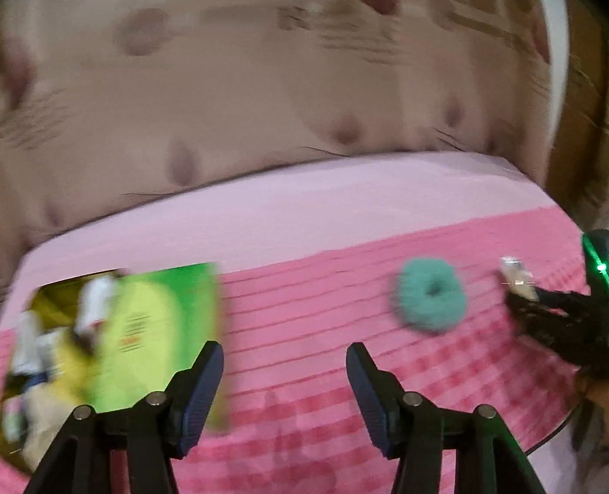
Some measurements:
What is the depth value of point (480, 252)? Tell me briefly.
Looks like 0.287 m.
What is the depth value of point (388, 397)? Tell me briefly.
Looks like 0.073 m.
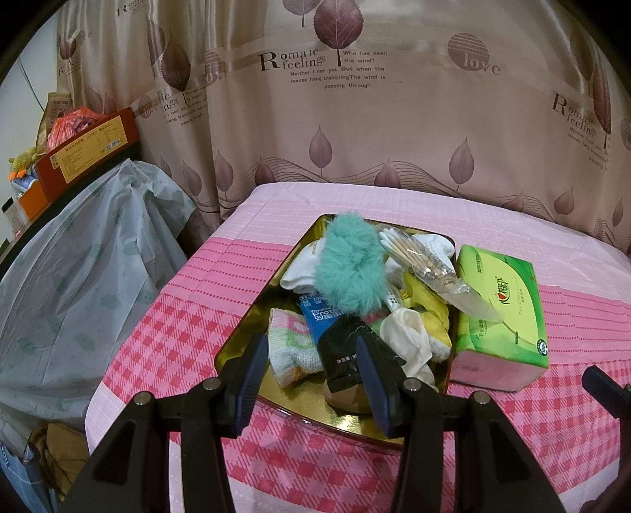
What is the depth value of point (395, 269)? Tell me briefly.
Looks like 0.214 m.
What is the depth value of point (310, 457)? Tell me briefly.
Looks like 0.152 m.
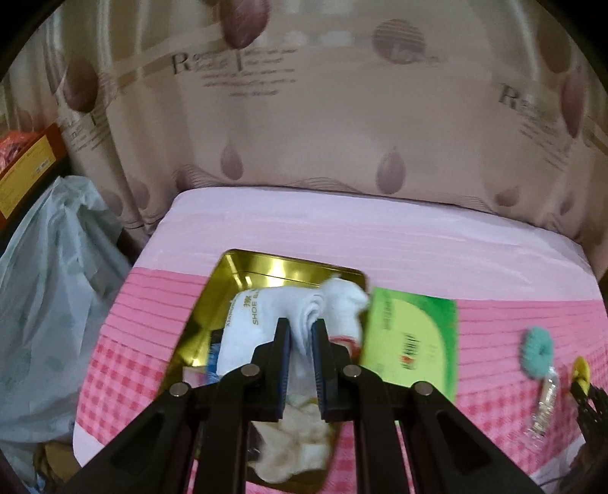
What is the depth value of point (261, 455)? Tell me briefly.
Looks like 0.120 m.
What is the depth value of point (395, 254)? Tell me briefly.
Looks like 0.325 m.
